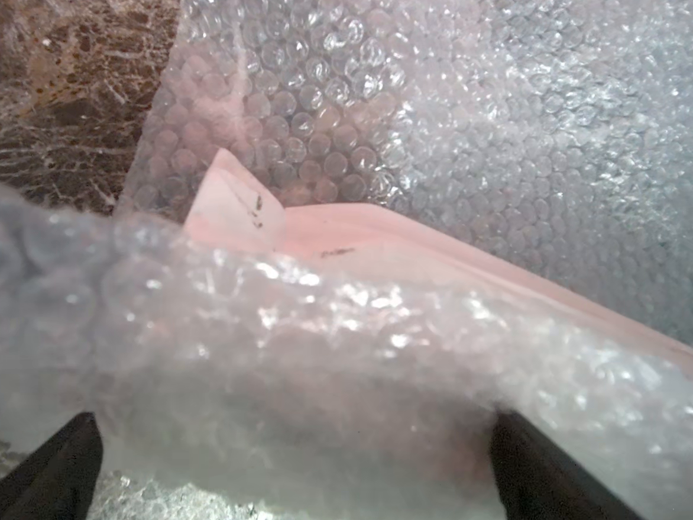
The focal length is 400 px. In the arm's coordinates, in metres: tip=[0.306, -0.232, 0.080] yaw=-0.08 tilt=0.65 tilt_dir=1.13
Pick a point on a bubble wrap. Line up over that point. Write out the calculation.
Bubble wrap: pixel (447, 56)
Going straight down, the gripper lands at: (251, 367)
Offset right in the picture ≈ 0.091 m
Offset up in the picture ≈ 0.129 m
Picture right, in the arm's axes = (cos(yaw), sin(yaw)) = (cos(-0.08), sin(-0.08)) = (0.997, -0.080)
Picture up, in the arm's axes = (-sin(yaw), cos(yaw)) = (0.080, 0.997)
Move = offset right × picture right + offset up × picture up = 0.091 × (0.997, -0.080) + 0.129 × (0.080, 0.997) = (0.101, 0.121) m
Goal = tip + move = (0.306, -0.232) + (0.101, 0.121) = (0.407, -0.111) m
Distance to move = √(0.101² + 0.121²) = 0.158 m
Lined up before moving (within 0.02 m)? 0.158 ≥ 0.02, so no
